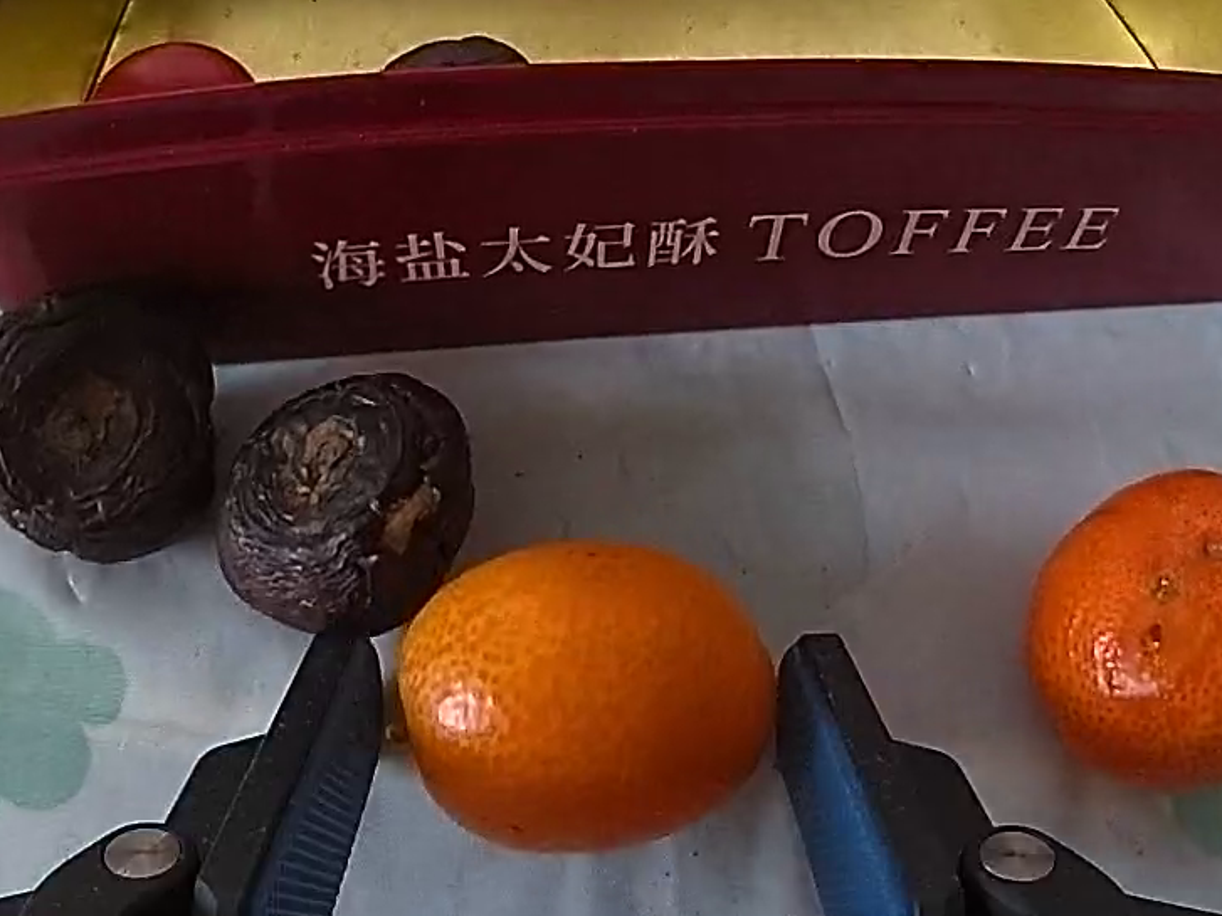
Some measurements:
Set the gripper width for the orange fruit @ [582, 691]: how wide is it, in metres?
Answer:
0.039 metres.
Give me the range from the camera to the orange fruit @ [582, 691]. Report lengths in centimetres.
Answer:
9.7 centimetres.
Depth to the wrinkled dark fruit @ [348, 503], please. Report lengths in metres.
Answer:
0.118 metres.
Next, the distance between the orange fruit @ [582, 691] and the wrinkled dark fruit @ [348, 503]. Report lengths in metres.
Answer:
0.038 metres.
